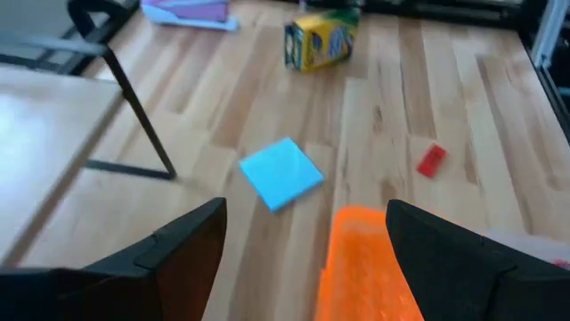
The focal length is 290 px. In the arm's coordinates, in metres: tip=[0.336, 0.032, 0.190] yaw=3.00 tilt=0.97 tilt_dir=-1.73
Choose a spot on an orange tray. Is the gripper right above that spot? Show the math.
Orange tray: pixel (365, 293)
Going straight down, the gripper lands at: (294, 307)
Error right in the picture ≈ 0.070 m
Error up in the picture ≈ 0.013 m
Picture right, in the arm's axes = (cos(yaw), sin(yaw)) = (cos(3.00), sin(3.00)) = (-0.990, 0.141)
Picture up, in the arm's axes = (-sin(yaw), cos(yaw)) = (-0.141, -0.990)
Move = error right · picture right + error up · picture up = 0.070 · (-0.990, 0.141) + 0.013 · (-0.141, -0.990) = (-0.071, -0.003) m
Target = tip + move = (0.336, 0.032) + (-0.071, -0.003) = (0.265, 0.029) m
Distance to move = √((-0.071)² + (-0.003)²) = 0.071 m
Lined up (within 0.02 m)? 0.071 ≥ 0.02, so no
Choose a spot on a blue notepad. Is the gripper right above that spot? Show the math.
Blue notepad: pixel (281, 173)
Going straight down, the gripper lands at: (294, 307)
Error right in the picture ≈ -0.014 m
Error up in the picture ≈ 0.148 m
Picture right, in the arm's axes = (cos(yaw), sin(yaw)) = (cos(3.00), sin(3.00)) = (-0.990, 0.141)
Picture up, in the arm's axes = (-sin(yaw), cos(yaw)) = (-0.141, -0.990)
Move = error right · picture right + error up · picture up = -0.014 · (-0.990, 0.141) + 0.148 · (-0.141, -0.990) = (-0.007, -0.148) m
Target = tip + move = (0.336, 0.032) + (-0.007, -0.148) = (0.329, -0.116) m
Distance to move = √((-0.007)² + (-0.148)²) = 0.148 m
Lined up (within 0.02 m)? 0.148 ≥ 0.02, so no
